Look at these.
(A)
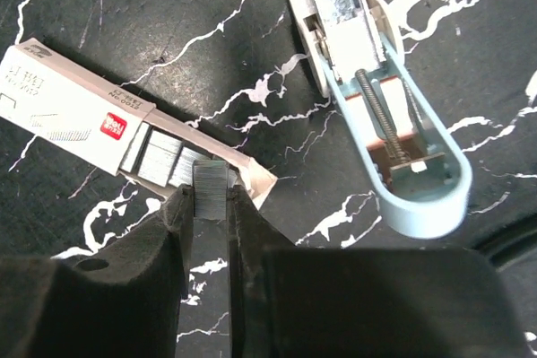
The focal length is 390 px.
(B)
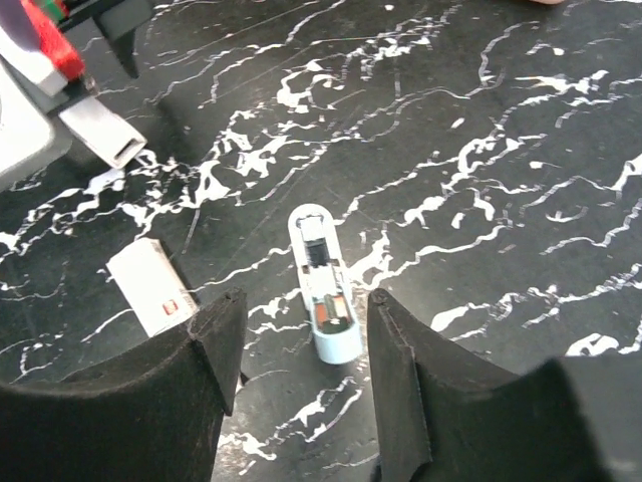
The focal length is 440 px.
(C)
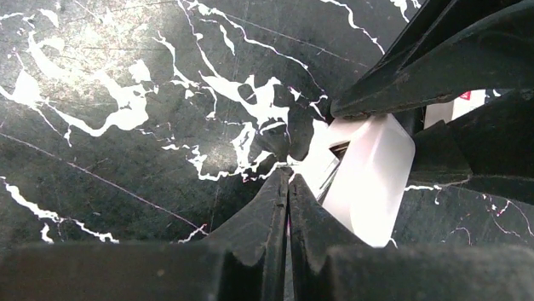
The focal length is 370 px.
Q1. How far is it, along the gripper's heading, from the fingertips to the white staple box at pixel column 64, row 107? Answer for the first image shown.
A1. 20 millimeters

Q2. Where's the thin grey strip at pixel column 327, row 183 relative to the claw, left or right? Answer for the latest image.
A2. right

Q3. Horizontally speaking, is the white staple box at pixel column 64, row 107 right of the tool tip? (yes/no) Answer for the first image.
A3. no

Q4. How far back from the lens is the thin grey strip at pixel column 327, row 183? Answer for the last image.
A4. 146 millimeters

